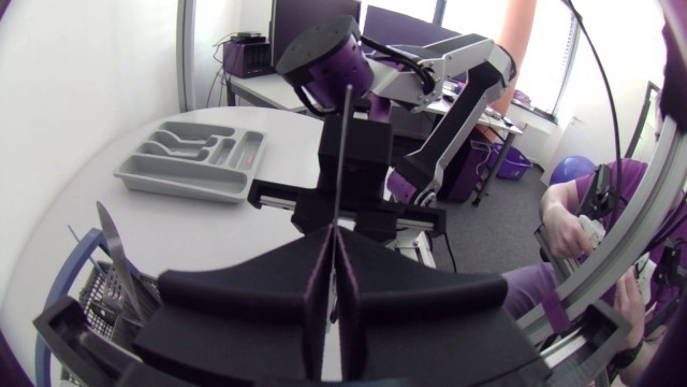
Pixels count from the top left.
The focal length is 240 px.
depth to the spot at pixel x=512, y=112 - 2337 millimeters.
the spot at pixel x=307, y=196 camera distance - 179 millimeters.
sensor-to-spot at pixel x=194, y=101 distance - 836 millimeters.
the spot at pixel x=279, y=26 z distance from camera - 1004 millimeters.
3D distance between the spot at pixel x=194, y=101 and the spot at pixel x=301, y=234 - 751 millimeters.
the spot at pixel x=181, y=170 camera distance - 502 millimeters.
